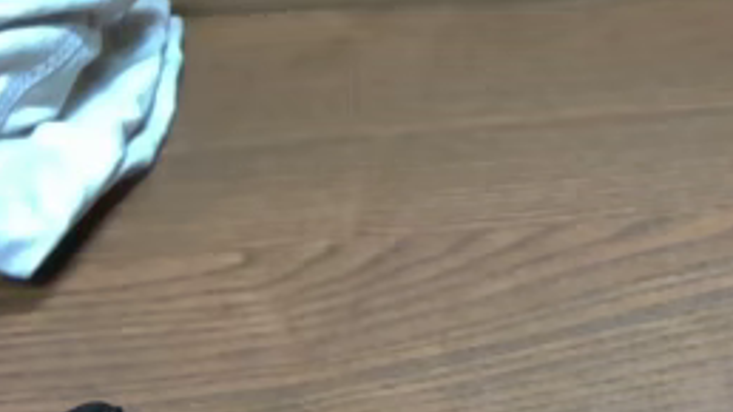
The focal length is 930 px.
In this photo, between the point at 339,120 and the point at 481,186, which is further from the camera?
the point at 339,120

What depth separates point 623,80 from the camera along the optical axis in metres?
0.500

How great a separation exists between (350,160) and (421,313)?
120 millimetres

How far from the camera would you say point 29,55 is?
1.476 feet

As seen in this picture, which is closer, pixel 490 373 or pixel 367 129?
pixel 490 373

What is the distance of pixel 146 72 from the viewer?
1.736ft

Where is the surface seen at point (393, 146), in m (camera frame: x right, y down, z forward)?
(0.015, -0.030, 0.473)

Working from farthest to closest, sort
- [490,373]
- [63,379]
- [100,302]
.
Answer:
[100,302], [63,379], [490,373]

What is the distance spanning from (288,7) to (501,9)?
0.458 feet

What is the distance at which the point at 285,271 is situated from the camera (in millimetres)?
403

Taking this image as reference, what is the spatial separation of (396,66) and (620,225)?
0.199 m

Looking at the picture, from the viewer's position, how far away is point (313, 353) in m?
0.361

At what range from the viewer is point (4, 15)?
0.443 meters

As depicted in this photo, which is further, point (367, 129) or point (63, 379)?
point (367, 129)

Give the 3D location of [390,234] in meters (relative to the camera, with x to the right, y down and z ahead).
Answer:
(0.012, 0.012, 0.415)

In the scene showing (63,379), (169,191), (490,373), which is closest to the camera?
(490,373)

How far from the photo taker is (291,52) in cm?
57.6

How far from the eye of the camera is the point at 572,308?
1.176 ft

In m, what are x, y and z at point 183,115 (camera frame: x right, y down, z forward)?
(-0.095, -0.050, 0.526)

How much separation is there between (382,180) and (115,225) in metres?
0.118

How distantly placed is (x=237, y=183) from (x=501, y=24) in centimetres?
20.9

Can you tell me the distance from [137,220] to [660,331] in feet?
0.787

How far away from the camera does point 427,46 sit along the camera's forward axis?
1.851ft
